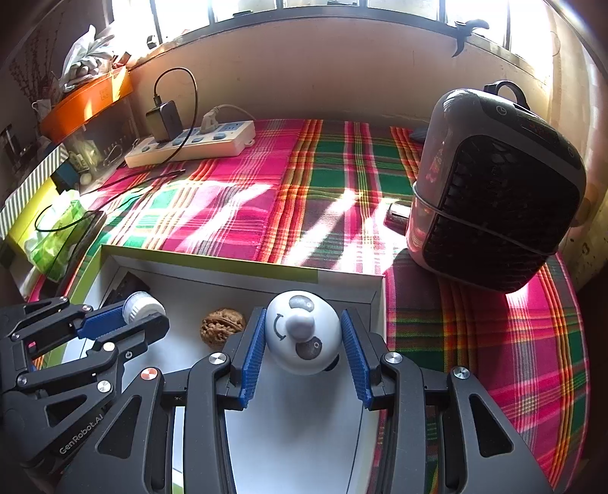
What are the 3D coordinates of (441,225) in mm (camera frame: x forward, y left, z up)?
(121, -82, 18)

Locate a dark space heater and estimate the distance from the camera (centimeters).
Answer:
(494,190), 8.8 centimeters

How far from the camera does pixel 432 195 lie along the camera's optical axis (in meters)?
0.12

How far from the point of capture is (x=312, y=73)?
1.033 ft

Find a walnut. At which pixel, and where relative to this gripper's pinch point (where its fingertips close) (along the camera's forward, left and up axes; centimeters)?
(222, 327), offset (-0.7, 4.6, -0.5)

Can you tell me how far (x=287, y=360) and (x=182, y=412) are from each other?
83 mm

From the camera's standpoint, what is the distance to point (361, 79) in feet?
1.00

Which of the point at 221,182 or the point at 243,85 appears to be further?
the point at 243,85

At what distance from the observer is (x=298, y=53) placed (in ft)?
0.95

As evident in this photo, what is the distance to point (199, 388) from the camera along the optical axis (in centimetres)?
6.1

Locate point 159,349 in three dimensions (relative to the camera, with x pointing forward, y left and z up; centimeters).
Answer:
(13.6, 10.4, -6.8)

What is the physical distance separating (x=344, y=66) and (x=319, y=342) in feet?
1.34

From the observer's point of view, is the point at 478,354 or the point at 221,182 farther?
the point at 221,182

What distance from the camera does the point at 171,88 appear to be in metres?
0.35

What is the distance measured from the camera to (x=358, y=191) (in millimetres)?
226

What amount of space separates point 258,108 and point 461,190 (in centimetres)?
41.1

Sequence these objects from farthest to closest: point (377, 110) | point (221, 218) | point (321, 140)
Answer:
point (377, 110)
point (321, 140)
point (221, 218)

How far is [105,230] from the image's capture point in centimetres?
22.6

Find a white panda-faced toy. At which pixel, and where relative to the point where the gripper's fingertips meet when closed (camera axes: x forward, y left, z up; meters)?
(302, 333), offset (-0.027, 0.001, 0.001)

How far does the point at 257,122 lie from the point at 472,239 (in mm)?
383

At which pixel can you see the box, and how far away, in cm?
(342, 283), 13.3 cm
